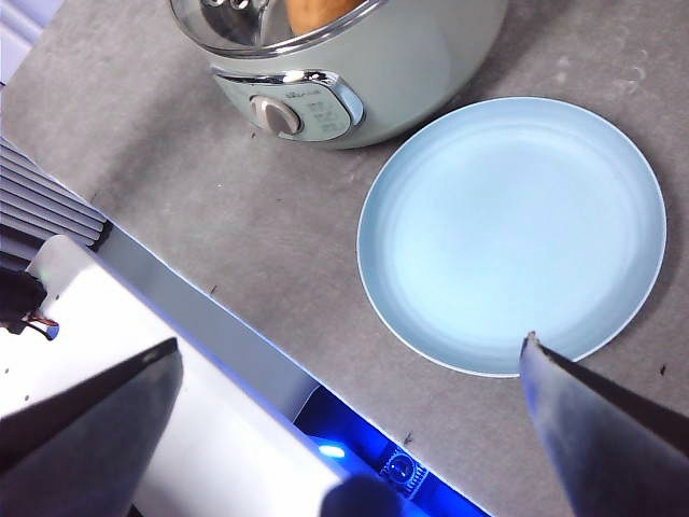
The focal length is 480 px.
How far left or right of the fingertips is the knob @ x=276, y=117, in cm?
left 5.5 cm
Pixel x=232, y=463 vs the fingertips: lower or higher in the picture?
lower
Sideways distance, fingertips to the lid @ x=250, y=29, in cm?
left 8.6 cm
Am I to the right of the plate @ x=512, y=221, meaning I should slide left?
no
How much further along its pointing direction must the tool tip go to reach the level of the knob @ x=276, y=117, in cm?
25.0 cm
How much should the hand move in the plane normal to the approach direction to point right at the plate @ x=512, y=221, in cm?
right 11.4 cm, then down 2.9 cm
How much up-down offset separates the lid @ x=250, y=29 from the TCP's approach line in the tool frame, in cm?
up 10.3 cm
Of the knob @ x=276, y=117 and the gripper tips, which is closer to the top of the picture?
the knob @ x=276, y=117
